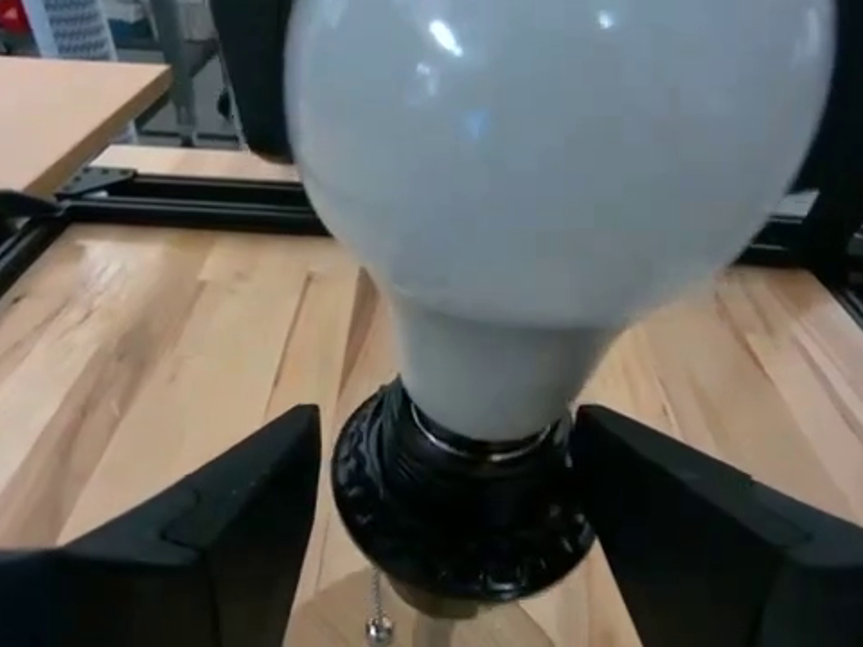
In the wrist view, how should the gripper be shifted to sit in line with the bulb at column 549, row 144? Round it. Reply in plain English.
To line the gripper up with the bulb at column 549, row 144, it should move 0cm to the right and 5cm up.
